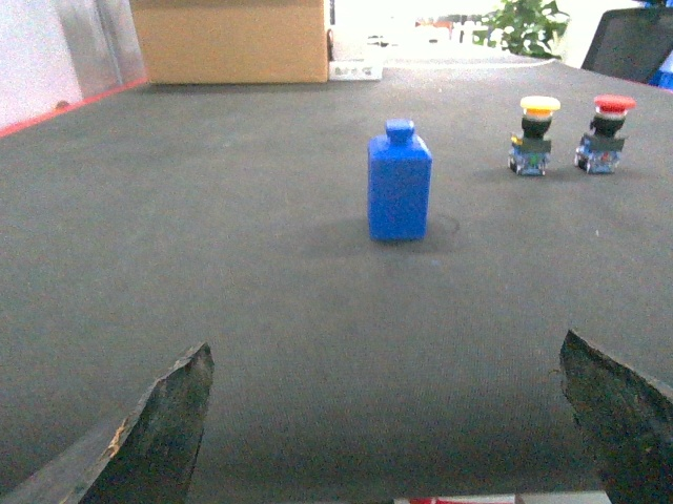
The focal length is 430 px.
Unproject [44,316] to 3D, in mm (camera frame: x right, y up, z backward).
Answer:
(-197, -35, -278)

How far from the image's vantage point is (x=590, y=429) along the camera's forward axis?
0.09 meters

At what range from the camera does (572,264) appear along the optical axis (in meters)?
0.32

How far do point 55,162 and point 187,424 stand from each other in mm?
604

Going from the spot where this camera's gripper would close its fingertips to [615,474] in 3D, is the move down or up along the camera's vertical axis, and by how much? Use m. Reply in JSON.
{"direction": "down", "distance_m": 0.019}

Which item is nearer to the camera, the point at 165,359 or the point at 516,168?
the point at 165,359

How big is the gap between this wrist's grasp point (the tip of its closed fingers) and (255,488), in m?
0.14

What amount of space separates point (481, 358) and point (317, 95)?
2.661 feet

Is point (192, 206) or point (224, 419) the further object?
point (192, 206)

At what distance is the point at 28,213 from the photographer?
0.41 metres

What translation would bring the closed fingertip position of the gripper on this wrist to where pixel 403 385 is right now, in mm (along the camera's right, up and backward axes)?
(22, -44, -128)

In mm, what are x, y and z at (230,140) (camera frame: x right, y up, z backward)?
(-171, 183, -631)

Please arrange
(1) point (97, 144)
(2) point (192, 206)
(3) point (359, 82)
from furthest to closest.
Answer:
(3) point (359, 82) > (1) point (97, 144) > (2) point (192, 206)

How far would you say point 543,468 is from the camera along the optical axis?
0.676 ft

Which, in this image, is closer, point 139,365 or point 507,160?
point 139,365

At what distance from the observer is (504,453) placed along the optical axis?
208mm

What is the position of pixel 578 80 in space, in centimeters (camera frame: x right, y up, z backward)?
(60.8, 47.7, -109.9)

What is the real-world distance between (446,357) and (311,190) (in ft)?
0.87

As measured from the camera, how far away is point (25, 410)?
21.9 cm

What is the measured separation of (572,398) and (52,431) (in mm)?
233

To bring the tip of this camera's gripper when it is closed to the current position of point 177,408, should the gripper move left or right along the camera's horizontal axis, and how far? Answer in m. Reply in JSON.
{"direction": "left", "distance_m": 0.041}

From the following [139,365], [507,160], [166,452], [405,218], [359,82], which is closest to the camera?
[166,452]

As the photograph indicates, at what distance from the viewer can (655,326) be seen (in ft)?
0.85

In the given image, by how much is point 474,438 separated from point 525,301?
0.360 ft

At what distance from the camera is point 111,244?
1.178 ft

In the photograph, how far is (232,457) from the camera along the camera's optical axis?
20.5cm

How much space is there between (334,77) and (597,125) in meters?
0.79
